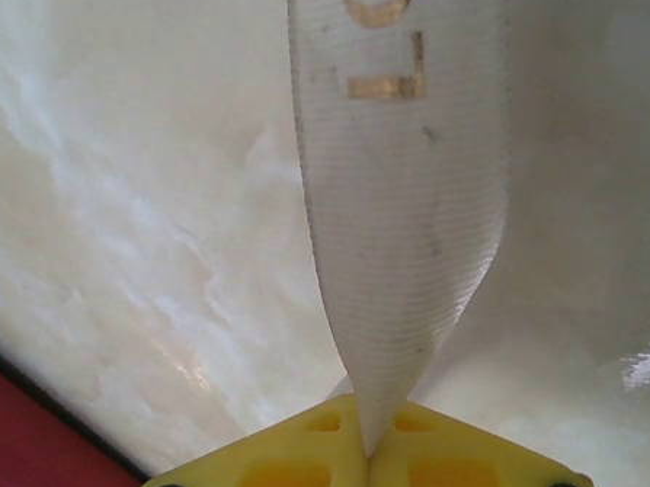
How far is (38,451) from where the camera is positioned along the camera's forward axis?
22.6 cm

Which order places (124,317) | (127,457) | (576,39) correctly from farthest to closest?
1. (127,457)
2. (124,317)
3. (576,39)

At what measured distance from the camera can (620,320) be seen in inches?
3.23

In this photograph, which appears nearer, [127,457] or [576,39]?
[576,39]

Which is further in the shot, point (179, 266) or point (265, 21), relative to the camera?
point (179, 266)

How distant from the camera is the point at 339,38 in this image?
6.7cm

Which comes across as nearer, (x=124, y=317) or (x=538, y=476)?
(x=538, y=476)

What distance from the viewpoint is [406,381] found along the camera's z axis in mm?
80

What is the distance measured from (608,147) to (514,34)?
0.018m

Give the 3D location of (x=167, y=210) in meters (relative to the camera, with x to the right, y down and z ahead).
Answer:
(-0.032, -0.007, 0.119)

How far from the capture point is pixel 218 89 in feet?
0.299

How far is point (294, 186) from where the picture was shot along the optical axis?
0.318 ft

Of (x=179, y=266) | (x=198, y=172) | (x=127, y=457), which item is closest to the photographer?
(x=198, y=172)

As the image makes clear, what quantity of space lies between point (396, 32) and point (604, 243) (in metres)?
0.040

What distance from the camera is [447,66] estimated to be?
0.064 meters

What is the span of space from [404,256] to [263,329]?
64 millimetres

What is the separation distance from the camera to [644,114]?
6.2 cm

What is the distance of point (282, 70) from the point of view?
83 millimetres

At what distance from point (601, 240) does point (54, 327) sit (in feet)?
0.550

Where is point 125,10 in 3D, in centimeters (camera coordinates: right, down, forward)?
(-3.1, -3.7, 9.0)

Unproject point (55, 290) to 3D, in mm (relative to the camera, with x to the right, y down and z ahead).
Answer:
(-76, 13, 168)

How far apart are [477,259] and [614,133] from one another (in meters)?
0.023
